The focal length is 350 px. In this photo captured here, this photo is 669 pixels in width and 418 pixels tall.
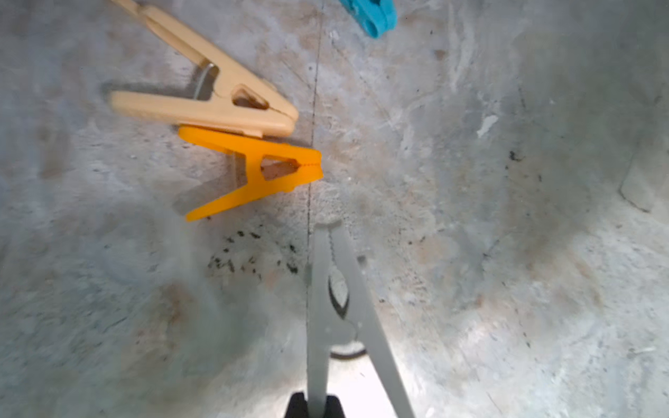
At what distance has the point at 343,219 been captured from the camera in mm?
133

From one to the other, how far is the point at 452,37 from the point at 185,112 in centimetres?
10.7

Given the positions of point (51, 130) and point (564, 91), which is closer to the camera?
point (51, 130)

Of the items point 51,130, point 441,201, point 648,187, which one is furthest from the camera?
point 648,187

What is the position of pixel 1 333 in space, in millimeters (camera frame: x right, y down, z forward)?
(-106, 37, 106)

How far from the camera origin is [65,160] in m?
0.11

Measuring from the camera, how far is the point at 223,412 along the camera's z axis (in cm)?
12.2

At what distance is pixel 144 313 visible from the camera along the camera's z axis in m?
0.12

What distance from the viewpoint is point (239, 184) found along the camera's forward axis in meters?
0.12

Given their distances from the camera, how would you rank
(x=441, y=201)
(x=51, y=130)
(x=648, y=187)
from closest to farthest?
(x=51, y=130) < (x=441, y=201) < (x=648, y=187)

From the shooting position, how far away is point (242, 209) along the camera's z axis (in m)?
0.12

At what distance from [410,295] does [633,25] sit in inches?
5.92

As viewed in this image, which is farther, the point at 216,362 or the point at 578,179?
the point at 578,179

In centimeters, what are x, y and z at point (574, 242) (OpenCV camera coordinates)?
(10.0, 1.3, 15.8)

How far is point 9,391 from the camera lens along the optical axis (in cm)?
10.6

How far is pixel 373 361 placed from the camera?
0.436ft

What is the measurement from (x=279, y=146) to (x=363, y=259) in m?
0.05

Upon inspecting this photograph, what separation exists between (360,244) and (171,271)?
0.222 ft

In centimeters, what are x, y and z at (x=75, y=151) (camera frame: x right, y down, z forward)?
(-8.6, -1.8, 11.1)

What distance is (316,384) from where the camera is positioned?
97 millimetres

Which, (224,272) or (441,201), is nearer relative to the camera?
(224,272)

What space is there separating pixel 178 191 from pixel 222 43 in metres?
0.05
